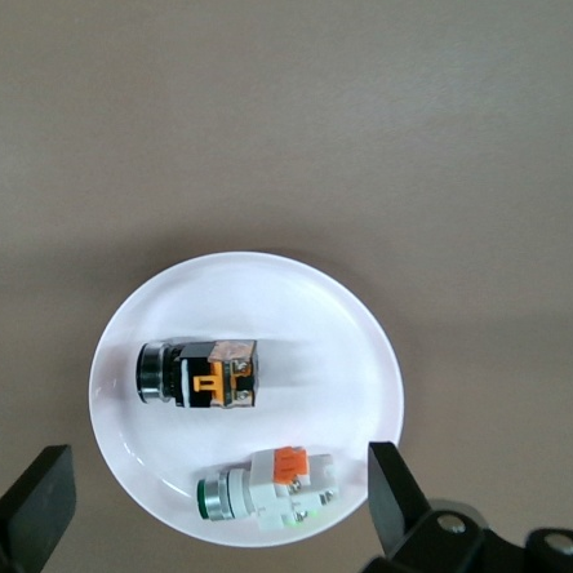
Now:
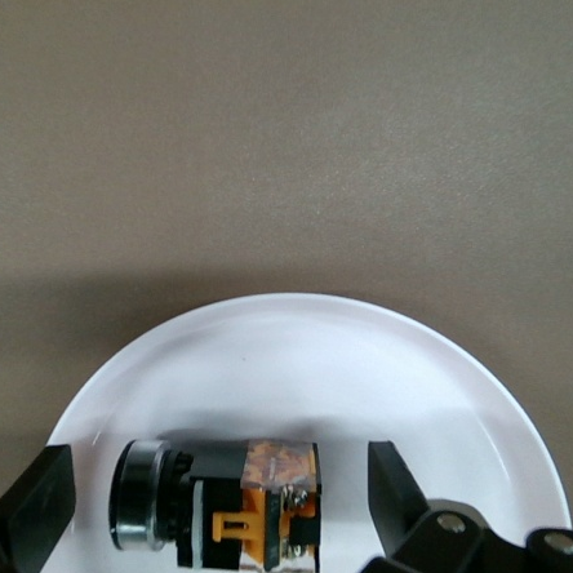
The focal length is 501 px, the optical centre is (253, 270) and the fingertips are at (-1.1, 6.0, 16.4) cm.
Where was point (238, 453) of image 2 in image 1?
[208, 345]
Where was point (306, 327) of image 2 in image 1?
[248, 271]
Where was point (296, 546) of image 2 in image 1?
[241, 392]
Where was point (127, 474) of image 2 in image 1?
[144, 361]
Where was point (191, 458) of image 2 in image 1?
[181, 350]
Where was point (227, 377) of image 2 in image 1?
[201, 303]
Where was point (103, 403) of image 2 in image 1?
[127, 323]
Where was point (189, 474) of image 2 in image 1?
[179, 356]
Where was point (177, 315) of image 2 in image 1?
[168, 268]
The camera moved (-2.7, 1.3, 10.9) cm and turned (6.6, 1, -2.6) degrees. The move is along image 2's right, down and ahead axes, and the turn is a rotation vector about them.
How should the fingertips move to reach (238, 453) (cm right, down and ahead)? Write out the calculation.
Same point in image 1: (208, 345)
Lens distortion: small
Without the rotation = (208, 345) rotated by (-6.6, -1, 2.6) degrees = (193, 403)
Parallax in y = 403 − 453 = -50 px
Pixels from centre = 403 − 270 = 133 px
Depth = (focal length × move down − pixels from centre × move ahead) ÷ parallax = (501 × 1.3 − 133 × 10.9) ÷ (-50) = (651.3 − 1449.7) ÷ (-50) = -798.4 ÷ (-50) = 16.0 cm
Right of the camera = (x − centre x) × depth ÷ focal length = (238 − 253) × 16.0 ÷ 501 = -0.5 cm
Down from the camera = (y − centre y) × depth ÷ focal length = (453 − 270) × 16.0 ÷ 501 = 5.8 cm
From the fingertips = (right, down, depth) − fingertips = (-0.5, 5.8, 16.0) − (-1.1, 6.0, 16.4) = (0.6, -0.2, -0.4) cm
Between the fingers? yes
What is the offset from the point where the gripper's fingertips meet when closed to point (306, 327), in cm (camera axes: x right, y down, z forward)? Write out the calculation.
Same point in image 1: (248, 271)
Lens distortion: small
Without the rotation = (248, 271) rotated by (-6.6, -1, 2.6) degrees = (238, 329)
Parallax in x = 238 − 306 = -68 px
Pixels from centre = 238 − 253 = -15 px
Depth = (focal length × move right − pixels from centre × move ahead) ÷ parallax = (501 × (-2.7) − (-15) × 10.9) ÷ (-68) = (-1352.7 − (-163.5)) ÷ (-68) = -1189.2 ÷ (-68) = 17.5 cm
Right of the camera = (x − centre x) × depth ÷ focal length = (306 − 253) × 17.5 ÷ 501 = 1.9 cm
Down from the camera = (y − centre y) × depth ÷ focal length = (327 − 270) × 17.5 ÷ 501 = 2.0 cm
From the fingertips = (right, down, depth) − fingertips = (1.9, 2.0, 17.5) − (-1.1, 6.0, 16.4) = (3.0, -4.0, 1.1) cm
Between the fingers? no
